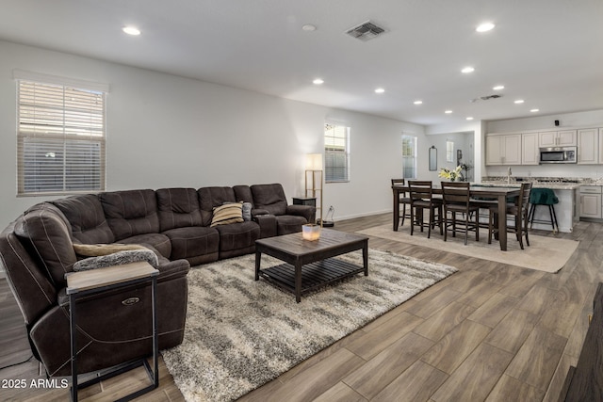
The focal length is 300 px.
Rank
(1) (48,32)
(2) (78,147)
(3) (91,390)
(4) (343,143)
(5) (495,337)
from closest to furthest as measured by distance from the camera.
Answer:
(3) (91,390) < (5) (495,337) < (1) (48,32) < (2) (78,147) < (4) (343,143)

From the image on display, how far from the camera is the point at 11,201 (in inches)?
134

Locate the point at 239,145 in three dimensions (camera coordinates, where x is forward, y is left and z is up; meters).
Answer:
(5.28, 1.09, 0.98)

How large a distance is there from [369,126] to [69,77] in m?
6.10

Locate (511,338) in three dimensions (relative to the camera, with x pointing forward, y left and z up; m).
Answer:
(2.12, -1.48, -0.97)

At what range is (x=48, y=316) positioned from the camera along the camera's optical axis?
5.22ft

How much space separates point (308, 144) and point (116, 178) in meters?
3.63

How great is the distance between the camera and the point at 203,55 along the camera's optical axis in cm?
369

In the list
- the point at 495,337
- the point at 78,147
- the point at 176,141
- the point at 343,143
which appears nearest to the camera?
the point at 495,337

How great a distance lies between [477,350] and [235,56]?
3837 mm

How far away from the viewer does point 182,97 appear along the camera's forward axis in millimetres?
4574

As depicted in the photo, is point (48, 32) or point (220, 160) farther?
point (220, 160)

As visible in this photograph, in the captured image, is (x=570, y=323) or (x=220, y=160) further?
(x=220, y=160)

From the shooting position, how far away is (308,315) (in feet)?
7.94

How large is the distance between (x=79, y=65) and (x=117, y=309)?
3.50 meters

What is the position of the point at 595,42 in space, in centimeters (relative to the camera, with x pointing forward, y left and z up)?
(328, -321, 173)

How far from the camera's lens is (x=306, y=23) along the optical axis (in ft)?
9.48

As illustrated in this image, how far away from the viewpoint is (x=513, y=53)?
3.59 m

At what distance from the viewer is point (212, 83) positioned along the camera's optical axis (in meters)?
4.87

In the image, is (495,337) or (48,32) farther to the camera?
(48,32)

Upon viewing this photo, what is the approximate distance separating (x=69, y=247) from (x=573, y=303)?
12.8ft

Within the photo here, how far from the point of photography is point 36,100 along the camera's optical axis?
3521 millimetres

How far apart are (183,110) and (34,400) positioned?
12.8 ft
